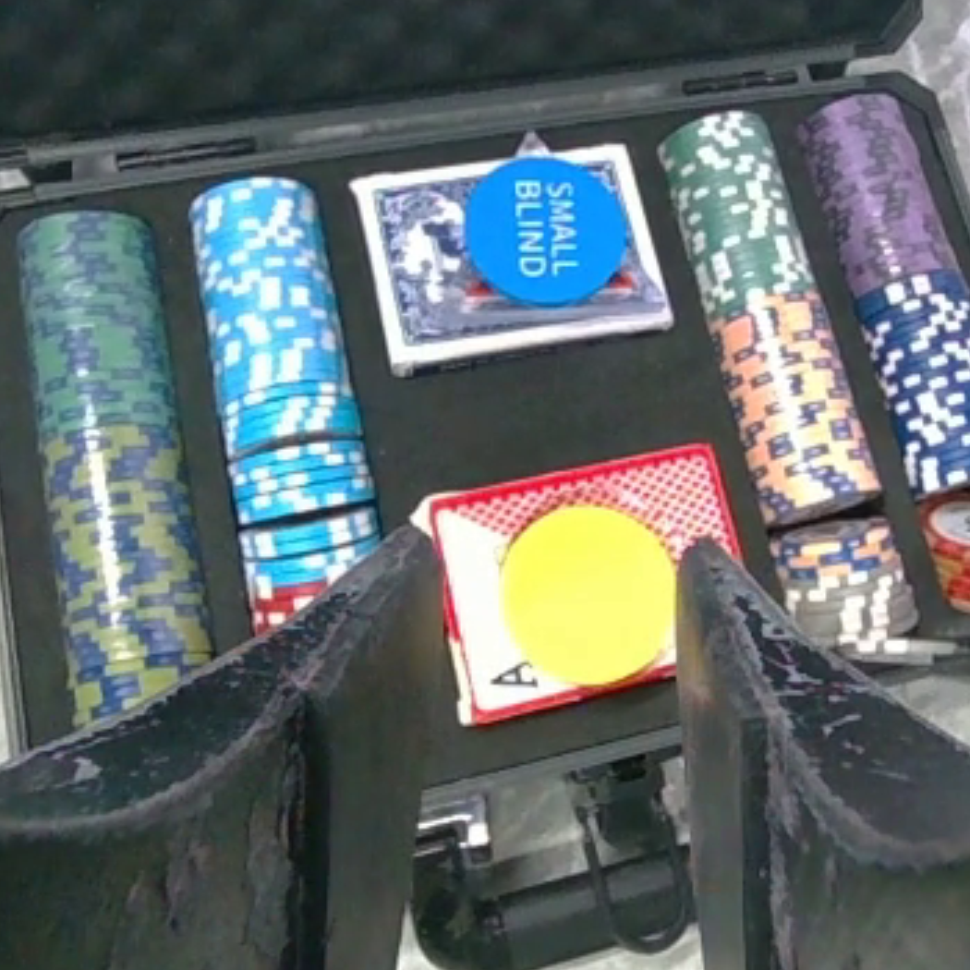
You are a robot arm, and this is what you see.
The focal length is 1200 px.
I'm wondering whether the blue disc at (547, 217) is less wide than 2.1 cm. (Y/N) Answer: N
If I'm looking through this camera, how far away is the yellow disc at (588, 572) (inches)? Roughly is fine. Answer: 13 in
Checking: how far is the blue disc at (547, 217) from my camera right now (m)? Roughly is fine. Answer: 0.37 m
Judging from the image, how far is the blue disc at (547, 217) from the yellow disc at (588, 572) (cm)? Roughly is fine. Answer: 11 cm
